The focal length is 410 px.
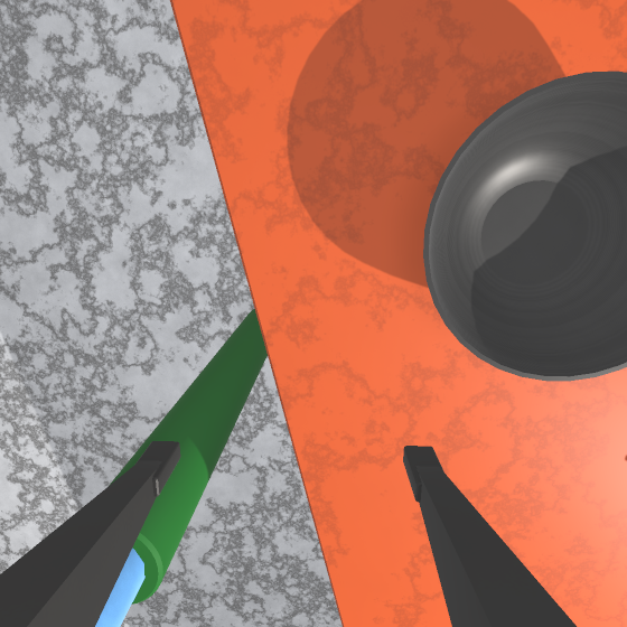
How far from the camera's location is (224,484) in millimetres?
1203

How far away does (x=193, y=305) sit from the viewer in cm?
106.7

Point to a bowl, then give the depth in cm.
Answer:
(537, 233), 27.8 cm

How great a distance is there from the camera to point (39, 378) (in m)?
1.149

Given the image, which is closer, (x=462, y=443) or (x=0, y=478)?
(x=462, y=443)

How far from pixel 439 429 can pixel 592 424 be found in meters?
0.115

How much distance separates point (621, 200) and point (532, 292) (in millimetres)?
76

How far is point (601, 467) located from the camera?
12.76 inches

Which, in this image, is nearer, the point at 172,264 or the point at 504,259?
the point at 504,259

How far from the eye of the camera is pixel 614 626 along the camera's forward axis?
0.363 m

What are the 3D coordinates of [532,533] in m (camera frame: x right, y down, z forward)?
(0.182, 0.183, 0.343)

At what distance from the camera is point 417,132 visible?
27.0 cm

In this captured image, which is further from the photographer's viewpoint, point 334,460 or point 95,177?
point 95,177

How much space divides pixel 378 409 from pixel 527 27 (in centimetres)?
27.1

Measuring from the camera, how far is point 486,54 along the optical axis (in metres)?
0.256

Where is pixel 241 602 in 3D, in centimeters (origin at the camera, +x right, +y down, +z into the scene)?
(-23.0, 92.1, 131.4)

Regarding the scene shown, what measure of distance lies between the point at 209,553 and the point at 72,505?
1.454ft

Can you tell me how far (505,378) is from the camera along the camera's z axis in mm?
310
